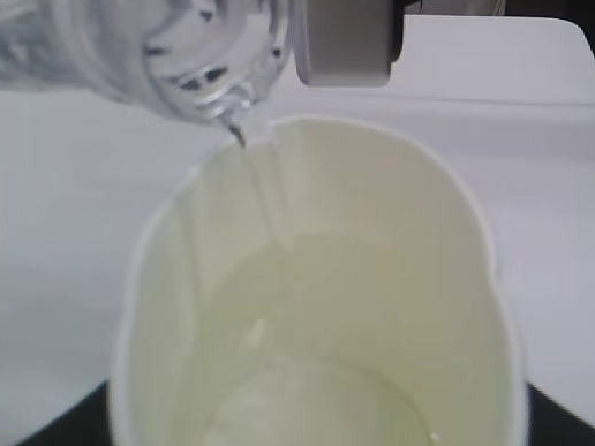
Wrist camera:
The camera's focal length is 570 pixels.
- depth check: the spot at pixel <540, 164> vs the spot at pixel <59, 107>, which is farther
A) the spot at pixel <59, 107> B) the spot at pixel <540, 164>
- A) the spot at pixel <59, 107>
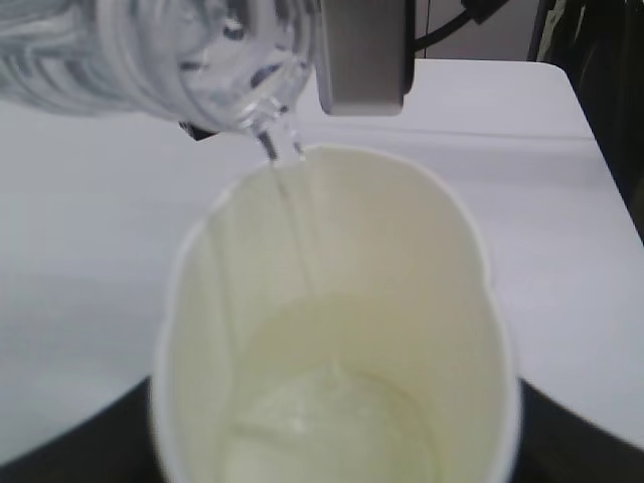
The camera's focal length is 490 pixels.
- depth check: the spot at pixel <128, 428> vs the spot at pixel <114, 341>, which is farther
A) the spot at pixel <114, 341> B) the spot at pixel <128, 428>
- A) the spot at pixel <114, 341>
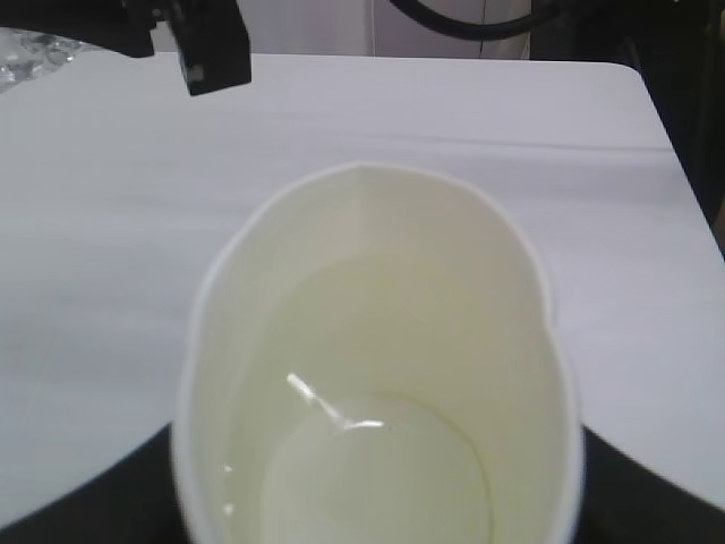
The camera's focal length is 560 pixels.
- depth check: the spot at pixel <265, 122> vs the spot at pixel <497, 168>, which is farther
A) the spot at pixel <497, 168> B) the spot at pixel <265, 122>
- B) the spot at pixel <265, 122>
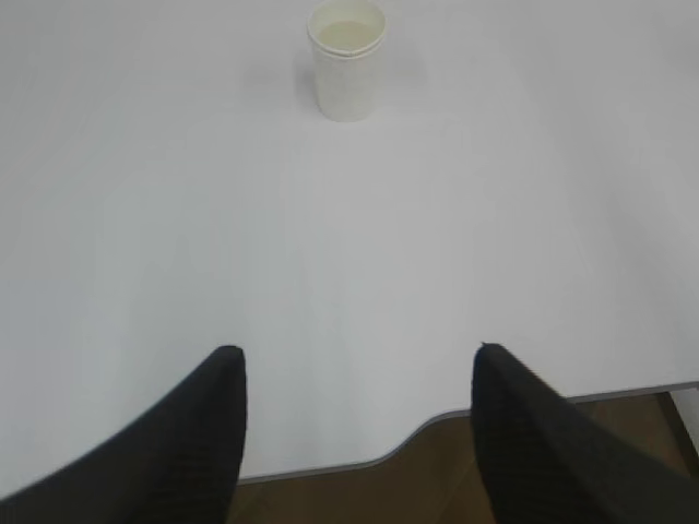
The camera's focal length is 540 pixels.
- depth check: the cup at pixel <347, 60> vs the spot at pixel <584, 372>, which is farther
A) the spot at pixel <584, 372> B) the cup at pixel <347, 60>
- B) the cup at pixel <347, 60>
